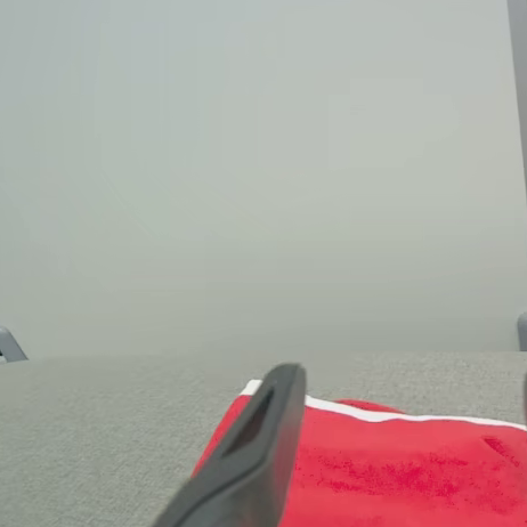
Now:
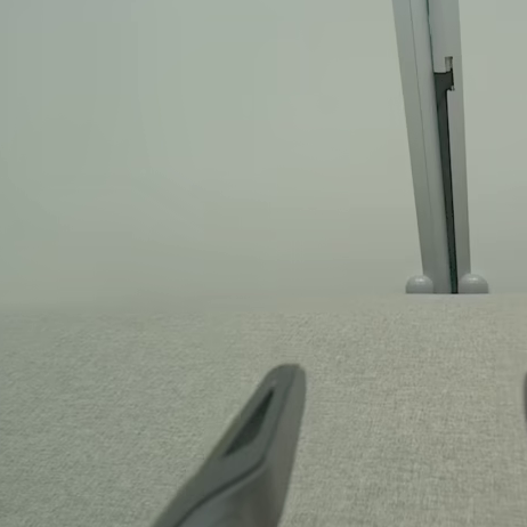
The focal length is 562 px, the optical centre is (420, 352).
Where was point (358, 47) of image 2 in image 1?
[469, 67]
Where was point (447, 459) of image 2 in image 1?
out of view
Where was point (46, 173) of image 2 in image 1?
[149, 212]
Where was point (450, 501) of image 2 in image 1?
out of view
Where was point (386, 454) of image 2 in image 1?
out of view
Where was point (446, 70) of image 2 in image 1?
out of view
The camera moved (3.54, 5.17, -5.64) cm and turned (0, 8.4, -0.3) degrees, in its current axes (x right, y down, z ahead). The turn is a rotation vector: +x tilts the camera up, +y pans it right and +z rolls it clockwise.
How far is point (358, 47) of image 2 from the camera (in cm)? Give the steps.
Match in image 1: (469, 67)
Lens distortion: small
Without the rotation = (469, 67) rotated by (0, -8.4, 0.3) degrees = (388, 68)
Shift in x = 388 - 358 = 30 px
Pixels from centre = 388 - 420 = -32 px
Depth = (focal length × move right - pixels from centre × move ahead) / shift = (562 × 3.54 - (-32) × (-5.64)) / 30 = (1989.48 - 180.48) / 30 = 1809 / 30 = 60.3 cm
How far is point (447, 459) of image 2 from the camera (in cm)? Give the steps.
Match in image 1: out of view, so can't triangulate
Depth by eye ≈ 27.1 cm
